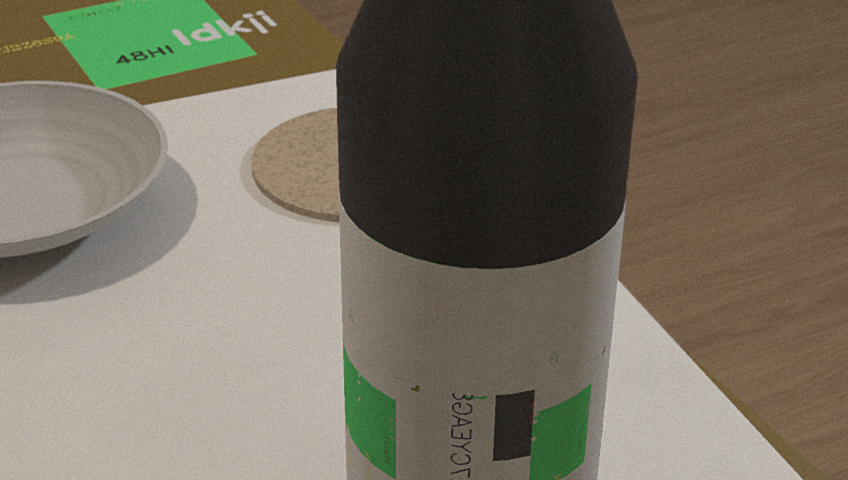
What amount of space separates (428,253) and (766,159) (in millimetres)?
1747

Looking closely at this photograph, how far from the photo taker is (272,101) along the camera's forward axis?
2.430 feet

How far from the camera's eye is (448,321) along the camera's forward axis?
370mm

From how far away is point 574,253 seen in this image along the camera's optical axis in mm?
366

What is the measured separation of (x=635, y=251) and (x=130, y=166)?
4.100 feet

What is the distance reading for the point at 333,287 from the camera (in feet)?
1.997

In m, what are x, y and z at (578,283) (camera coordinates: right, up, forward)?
(0.039, -0.011, 0.372)

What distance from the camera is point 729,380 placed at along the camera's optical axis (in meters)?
1.638

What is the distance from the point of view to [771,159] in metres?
2.039

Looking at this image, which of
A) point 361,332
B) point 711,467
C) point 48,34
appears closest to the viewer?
point 361,332

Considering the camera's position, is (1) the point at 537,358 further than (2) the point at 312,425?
No

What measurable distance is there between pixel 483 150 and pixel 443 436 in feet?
0.293

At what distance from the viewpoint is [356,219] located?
37.4 centimetres

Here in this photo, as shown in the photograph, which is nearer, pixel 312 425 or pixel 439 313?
pixel 439 313

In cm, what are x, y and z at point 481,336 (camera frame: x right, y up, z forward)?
(1.5, -2.4, 37.1)

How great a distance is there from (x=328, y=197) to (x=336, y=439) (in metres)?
0.157

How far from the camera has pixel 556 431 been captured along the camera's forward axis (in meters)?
0.397

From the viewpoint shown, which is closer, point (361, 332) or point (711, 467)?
point (361, 332)

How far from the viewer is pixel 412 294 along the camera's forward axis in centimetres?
36.9

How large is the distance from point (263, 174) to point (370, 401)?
0.289 metres

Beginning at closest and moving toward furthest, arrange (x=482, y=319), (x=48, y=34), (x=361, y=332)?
(x=482, y=319) → (x=361, y=332) → (x=48, y=34)

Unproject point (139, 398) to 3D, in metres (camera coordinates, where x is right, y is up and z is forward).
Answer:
(-0.106, -0.059, 0.549)

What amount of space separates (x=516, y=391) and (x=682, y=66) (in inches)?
76.67
